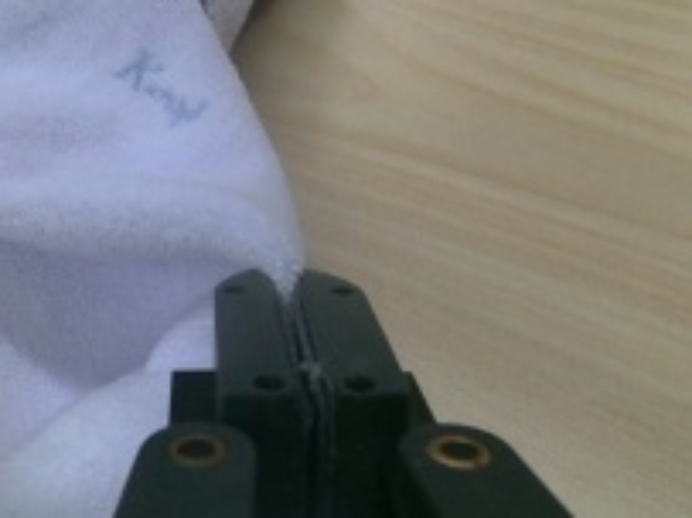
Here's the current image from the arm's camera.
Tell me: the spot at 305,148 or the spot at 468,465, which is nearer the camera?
spot at 468,465
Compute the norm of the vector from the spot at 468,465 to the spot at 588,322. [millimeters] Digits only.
97
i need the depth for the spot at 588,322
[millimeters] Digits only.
159
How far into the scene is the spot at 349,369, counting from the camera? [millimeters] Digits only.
83
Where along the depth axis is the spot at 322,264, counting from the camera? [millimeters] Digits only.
172
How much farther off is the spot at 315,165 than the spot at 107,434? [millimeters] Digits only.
73
